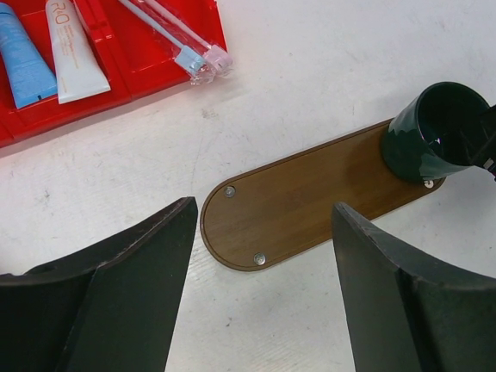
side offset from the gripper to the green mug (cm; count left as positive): -14.5
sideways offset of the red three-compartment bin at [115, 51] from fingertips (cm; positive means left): 15.9
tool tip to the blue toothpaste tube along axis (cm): 19.7
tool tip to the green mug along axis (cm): 14.0
